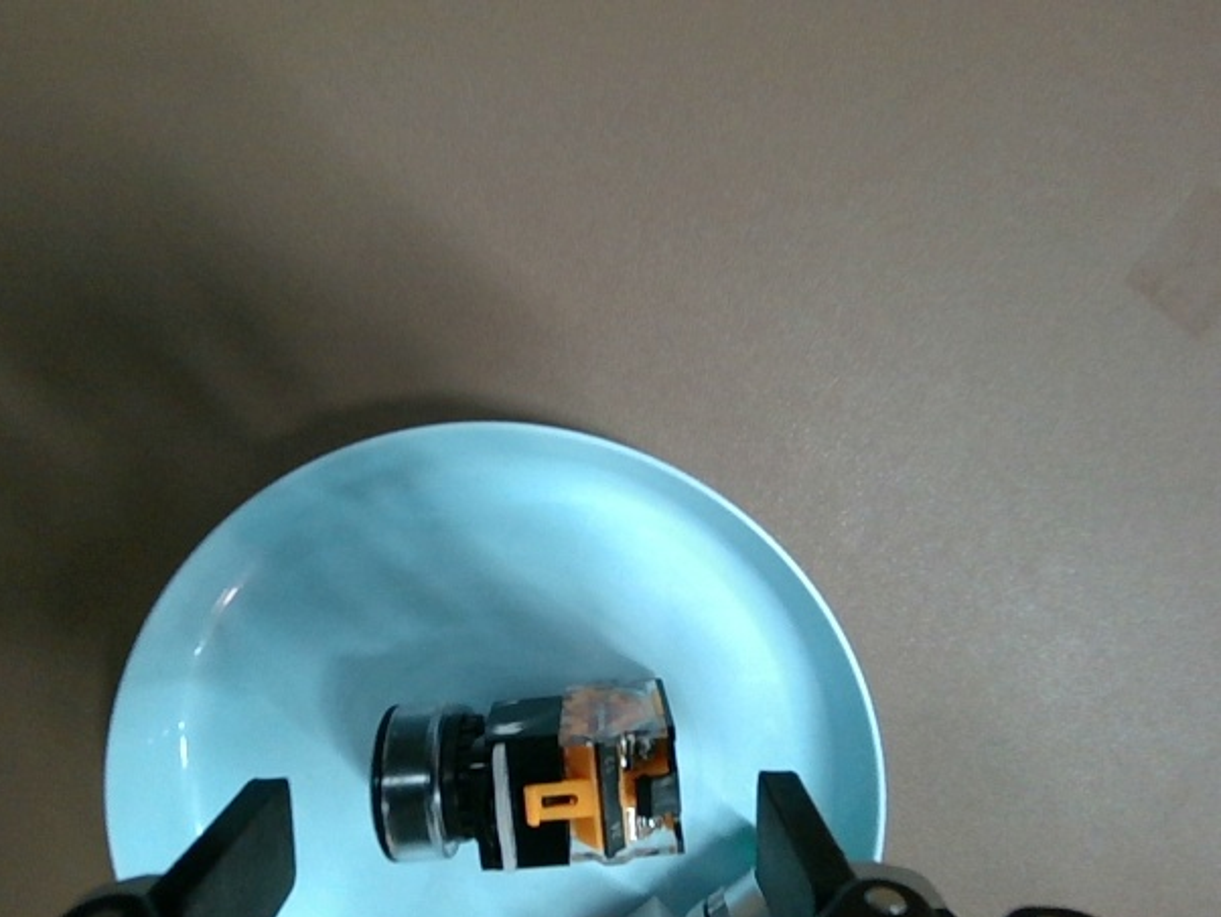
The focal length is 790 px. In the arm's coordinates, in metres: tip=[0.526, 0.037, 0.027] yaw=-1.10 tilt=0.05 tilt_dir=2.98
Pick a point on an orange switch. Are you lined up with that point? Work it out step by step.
Orange switch: pixel (532, 782)
Where the gripper would land: (530, 785)
Error right in the image ≈ 0.000 m
Error up in the image ≈ 0.001 m
Image right, in the arm's axes = (cos(yaw), sin(yaw)) = (cos(-1.10), sin(-1.10)) = (0.454, -0.891)
Image up, in the arm's axes = (-sin(yaw), cos(yaw)) = (0.891, 0.454)
Move = error right × image right + error up × image up = 0.000 × (0.454, -0.891) + 0.001 × (0.891, 0.454) = (0.001, 0.000) m
New position = tip + move = (0.526, 0.037) + (0.001, 0.000) = (0.527, 0.037) m
Length of the move = √(0.001² + 0.000²) = 0.001 m
Lined up (within 0.02 m)? 0.001 < 0.02, so yes
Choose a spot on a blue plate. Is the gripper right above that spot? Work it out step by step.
Blue plate: pixel (512, 548)
Where the gripper would land: (530, 785)
Error right in the image ≈ -0.006 m
Error up in the image ≈ 0.046 m
Image right, in the arm's axes = (cos(yaw), sin(yaw)) = (cos(-1.10), sin(-1.10)) = (0.454, -0.891)
Image up, in the arm's axes = (-sin(yaw), cos(yaw)) = (0.891, 0.454)
Move = error right × image right + error up × image up = -0.006 × (0.454, -0.891) + 0.046 × (0.891, 0.454) = (0.038, 0.026) m
New position = tip + move = (0.526, 0.037) + (0.038, 0.026) = (0.564, 0.063) m
Length of the move = √(0.038² + 0.026²) = 0.046 m
Lined up (within 0.02 m)? 0.046 ≥ 0.02, so no
